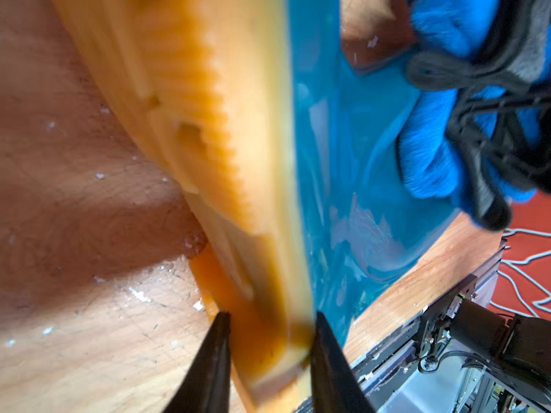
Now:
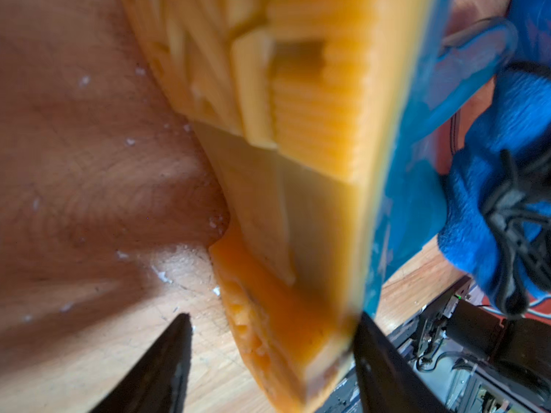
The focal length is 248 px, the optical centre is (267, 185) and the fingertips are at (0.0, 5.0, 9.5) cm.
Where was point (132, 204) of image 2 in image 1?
[105, 233]
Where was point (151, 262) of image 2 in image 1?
[128, 284]
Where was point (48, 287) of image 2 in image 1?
[29, 314]
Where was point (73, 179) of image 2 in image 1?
[47, 215]
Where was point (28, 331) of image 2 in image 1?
[13, 354]
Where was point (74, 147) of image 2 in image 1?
[45, 186]
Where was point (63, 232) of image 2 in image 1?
[40, 263]
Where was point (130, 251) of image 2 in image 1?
[106, 276]
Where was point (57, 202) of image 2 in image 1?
[33, 236]
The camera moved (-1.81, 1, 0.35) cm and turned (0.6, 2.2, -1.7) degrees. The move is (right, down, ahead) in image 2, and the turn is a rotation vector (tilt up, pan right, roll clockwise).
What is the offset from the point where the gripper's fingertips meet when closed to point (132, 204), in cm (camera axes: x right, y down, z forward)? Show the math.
Same point in image 1: (105, 233)
Lens distortion: small
Without the rotation = (105, 233) rotated by (-0.6, -2.2, 1.7) degrees = (89, 232)
Parallax in x = 89 - 132 = -43 px
Pixels from centre = 89 - 267 = -178 px
Depth = (focal length * move right - pixels from centre * move ahead) / parallax = (248 * (-1.81) - (-178) * 0.35) / (-43) = (-448.88 - (-62.3)) / (-43) = -386.58 / (-43) = 9.0 cm
Right of the camera = (x - centre x) * depth / focal length = (132 - 267) * 9.0 / 248 = -4.9 cm
Down from the camera = (y - centre y) * depth / focal length = (204 - 185) * 9.0 / 248 = 0.7 cm
From the fingertips = (right, down, depth) - fingertips = (-4.9, 0.7, 9.0) - (0.0, 5.0, 9.5) = (-4.9, -4.3, -0.5) cm
If I closed now, would that point be between the fingertips? no
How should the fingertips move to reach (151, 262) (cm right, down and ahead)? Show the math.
Same point in image 1: (128, 284)
Lens distortion: small
Without the rotation = (128, 284) rotated by (-0.6, -2.2, 1.7) degrees = (112, 285)
Parallax in x = 112 - 151 = -39 px
Pixels from centre = 112 - 267 = -155 px
Depth = (focal length * move right - pixels from centre * move ahead) / parallax = (248 * (-1.81) - (-155) * 0.35) / (-39) = (-448.88 - (-54.25)) / (-39) = -394.63 / (-39) = 10.1 cm
Right of the camera ≈ -4.8 cm
Down from the camera ≈ 2.9 cm
From the fingertips = (right, down, depth) - fingertips = (-4.8, 2.9, 10.1) - (0.0, 5.0, 9.5) = (-4.8, -2.1, 0.6) cm
If I closed now, would that point be between the fingertips? maybe
